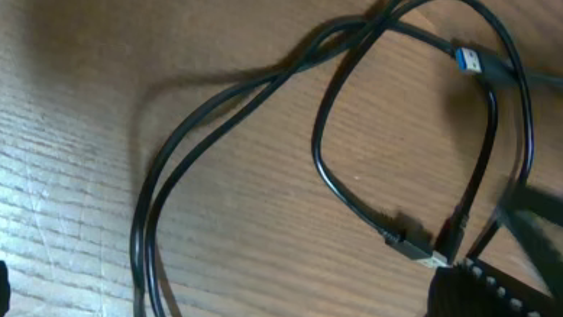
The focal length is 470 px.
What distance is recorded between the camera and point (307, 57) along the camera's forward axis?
224mm

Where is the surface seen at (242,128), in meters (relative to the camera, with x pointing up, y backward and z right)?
(0.014, -0.220, -0.019)

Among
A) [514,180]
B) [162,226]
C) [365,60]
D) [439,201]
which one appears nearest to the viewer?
[162,226]

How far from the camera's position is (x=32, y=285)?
7.79 inches

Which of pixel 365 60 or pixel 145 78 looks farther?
pixel 365 60

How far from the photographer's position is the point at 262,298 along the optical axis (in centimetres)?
24.8

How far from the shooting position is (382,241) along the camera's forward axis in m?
0.27

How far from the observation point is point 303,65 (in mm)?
224

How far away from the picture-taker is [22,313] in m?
0.20

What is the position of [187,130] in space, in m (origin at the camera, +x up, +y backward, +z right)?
(0.012, -0.209, -0.043)

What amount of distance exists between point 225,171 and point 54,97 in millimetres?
83

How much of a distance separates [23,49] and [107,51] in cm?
3.3

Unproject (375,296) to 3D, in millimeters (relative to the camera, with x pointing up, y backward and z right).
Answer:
(-76, -277, 51)

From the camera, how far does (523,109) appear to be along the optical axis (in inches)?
11.32

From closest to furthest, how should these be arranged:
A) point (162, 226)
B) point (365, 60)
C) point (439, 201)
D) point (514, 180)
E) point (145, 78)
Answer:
point (145, 78)
point (162, 226)
point (365, 60)
point (439, 201)
point (514, 180)

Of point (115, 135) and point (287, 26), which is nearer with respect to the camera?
point (115, 135)

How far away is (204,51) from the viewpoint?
20.4 centimetres

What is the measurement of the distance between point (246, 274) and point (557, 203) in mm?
137

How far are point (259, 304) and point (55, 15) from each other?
0.556ft

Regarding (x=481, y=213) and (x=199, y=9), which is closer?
(x=199, y=9)

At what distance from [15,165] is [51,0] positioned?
6.9 centimetres

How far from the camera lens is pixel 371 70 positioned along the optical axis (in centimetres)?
24.1

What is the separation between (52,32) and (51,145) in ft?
0.15
